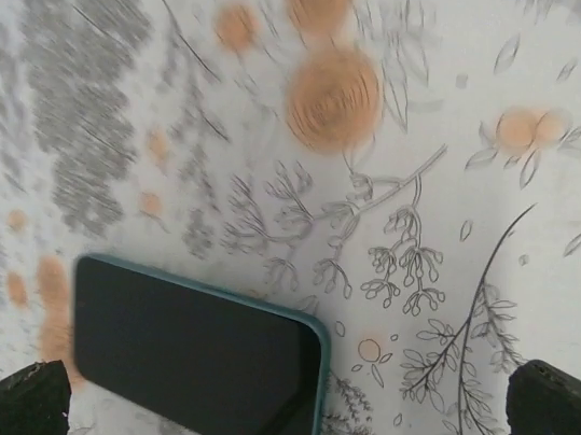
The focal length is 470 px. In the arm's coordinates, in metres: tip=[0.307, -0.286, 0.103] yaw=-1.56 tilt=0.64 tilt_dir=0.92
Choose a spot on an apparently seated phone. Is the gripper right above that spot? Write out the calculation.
Apparently seated phone: pixel (210, 355)
Going straight down, the gripper lands at: (408, 299)
Error right in the picture ≈ -0.086 m
Error up in the picture ≈ -0.033 m
Picture right, in the arm's axes = (cos(yaw), sin(yaw)) = (cos(-1.56), sin(-1.56)) = (0.011, -1.000)
Picture up, in the arm's axes = (-sin(yaw), cos(yaw)) = (1.000, 0.011)
Move = error right × picture right + error up × picture up = -0.086 × (0.011, -1.000) + (-0.033) × (1.000, 0.011) = (-0.034, 0.086) m
Goal = tip + move = (0.307, -0.286) + (-0.034, 0.086) = (0.273, -0.200) m
Length of the move = √((-0.034)² + 0.086²) = 0.092 m
Lined up (within 0.02 m)? 0.092 ≥ 0.02, so no
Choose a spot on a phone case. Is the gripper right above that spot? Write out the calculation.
Phone case: pixel (115, 261)
Going straight down, the gripper lands at: (408, 299)
Error right in the picture ≈ -0.148 m
Error up in the picture ≈ 0.006 m
Picture right, in the arm's axes = (cos(yaw), sin(yaw)) = (cos(-1.56), sin(-1.56)) = (0.011, -1.000)
Picture up, in the arm's axes = (-sin(yaw), cos(yaw)) = (1.000, 0.011)
Move = error right × picture right + error up × picture up = -0.148 × (0.011, -1.000) + 0.006 × (1.000, 0.011) = (0.004, 0.148) m
Goal = tip + move = (0.307, -0.286) + (0.004, 0.148) = (0.311, -0.138) m
Length of the move = √(0.004² + 0.148²) = 0.148 m
Lined up (within 0.02 m)? 0.148 ≥ 0.02, so no
